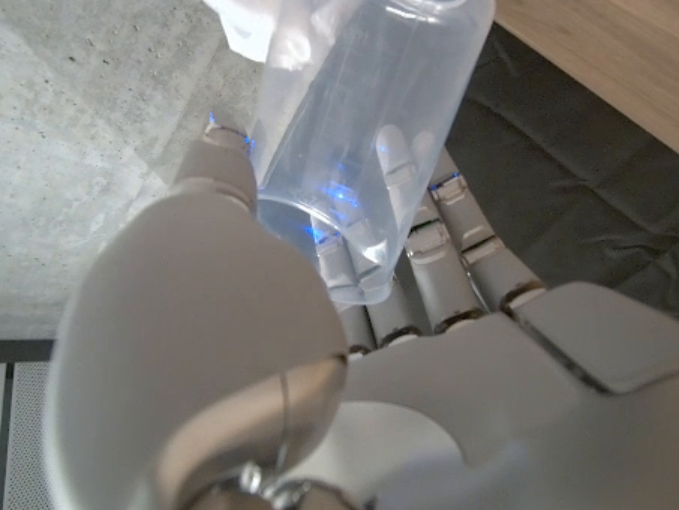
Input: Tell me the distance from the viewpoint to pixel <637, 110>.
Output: 0.373 m
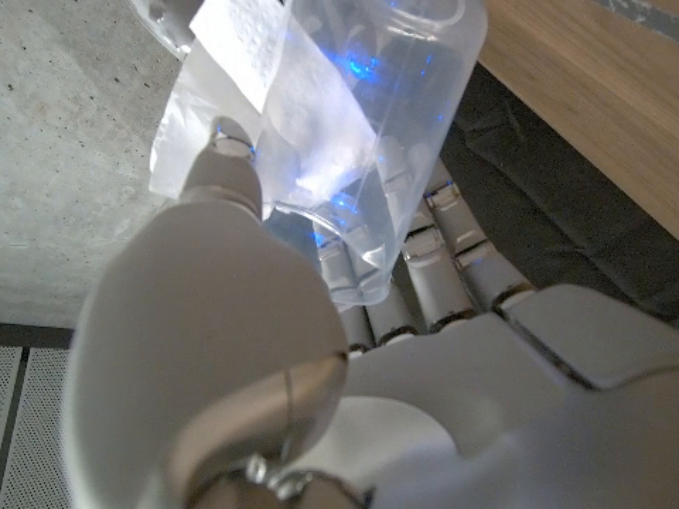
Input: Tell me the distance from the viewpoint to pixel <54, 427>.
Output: 1.045 m
